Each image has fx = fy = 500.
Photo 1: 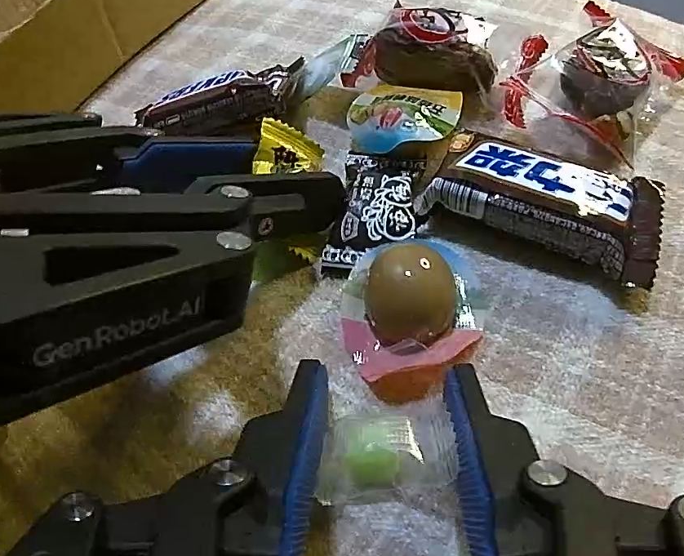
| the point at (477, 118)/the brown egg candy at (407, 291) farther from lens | The point at (477, 118). |
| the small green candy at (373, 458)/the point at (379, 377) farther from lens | The point at (379, 377). |
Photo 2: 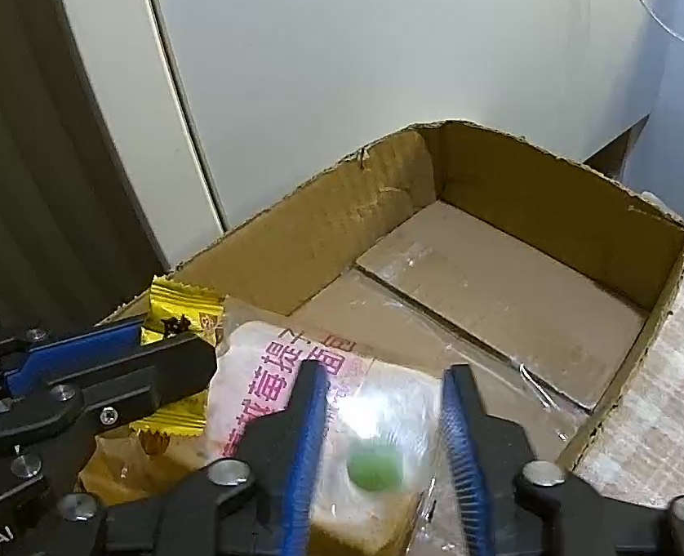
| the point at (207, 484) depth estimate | 0.08 metres. |
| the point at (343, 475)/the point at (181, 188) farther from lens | The point at (181, 188). |
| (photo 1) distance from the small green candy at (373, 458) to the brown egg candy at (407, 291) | 0.05 metres. |
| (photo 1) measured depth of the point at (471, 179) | 0.14 metres. |
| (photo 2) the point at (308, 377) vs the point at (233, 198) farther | The point at (233, 198). |
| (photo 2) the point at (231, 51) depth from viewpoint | 0.23 metres. |
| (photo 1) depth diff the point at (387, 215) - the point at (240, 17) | -0.11 metres. |
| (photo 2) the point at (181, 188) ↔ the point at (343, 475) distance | 0.17 metres. |
